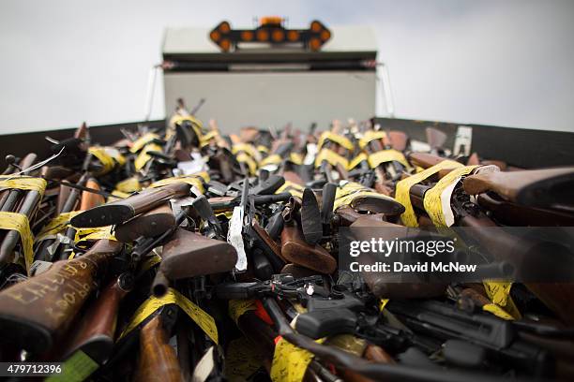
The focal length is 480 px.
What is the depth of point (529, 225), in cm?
133.6
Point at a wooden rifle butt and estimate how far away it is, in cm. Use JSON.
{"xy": [129, 206], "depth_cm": 129.2}
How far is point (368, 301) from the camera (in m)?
1.31
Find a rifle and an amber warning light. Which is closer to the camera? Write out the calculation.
Rifle: at (474, 335), depth ≈ 107.2 cm
Amber warning light: at (270, 35), depth ≈ 445.6 cm
Compare the depths: 107.2 < 445.6
Closer to the camera: rifle
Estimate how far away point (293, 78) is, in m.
4.62
